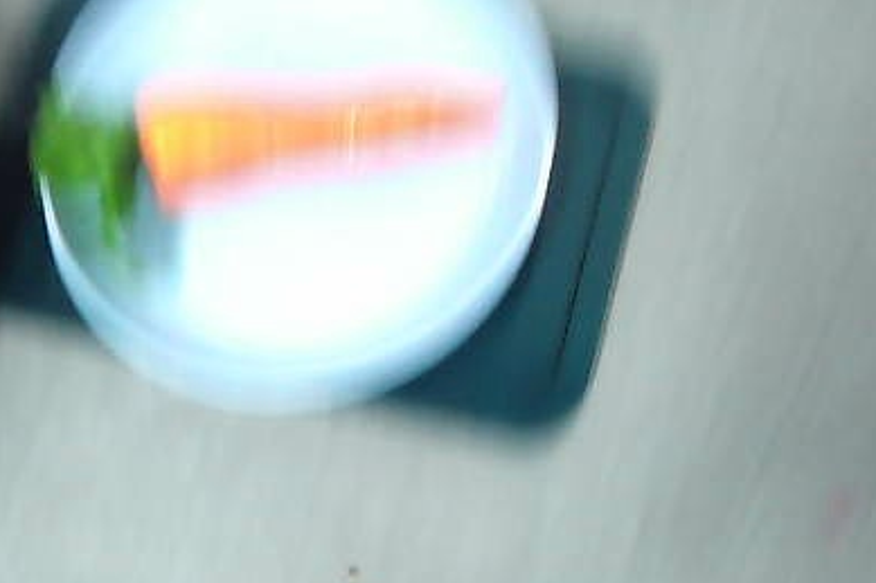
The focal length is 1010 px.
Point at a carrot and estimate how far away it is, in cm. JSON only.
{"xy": [206, 140], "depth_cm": 37.4}
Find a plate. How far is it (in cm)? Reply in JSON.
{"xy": [296, 293], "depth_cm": 39.4}
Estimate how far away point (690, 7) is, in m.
0.418
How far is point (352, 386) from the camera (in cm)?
38.6
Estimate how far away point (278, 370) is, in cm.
38.6
